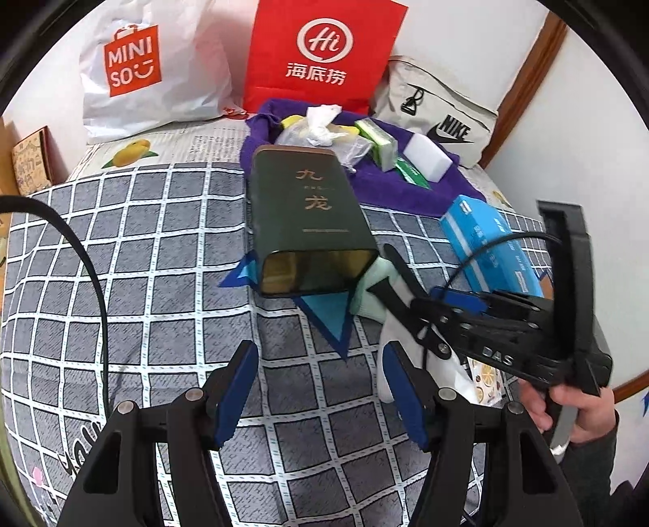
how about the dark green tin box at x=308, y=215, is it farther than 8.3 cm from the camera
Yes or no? yes
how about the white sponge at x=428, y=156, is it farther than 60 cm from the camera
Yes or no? no
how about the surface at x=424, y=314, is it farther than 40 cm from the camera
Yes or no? no
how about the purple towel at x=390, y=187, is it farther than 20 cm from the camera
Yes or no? yes
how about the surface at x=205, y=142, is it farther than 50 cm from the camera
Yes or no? no
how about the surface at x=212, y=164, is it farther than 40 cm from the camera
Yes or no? no
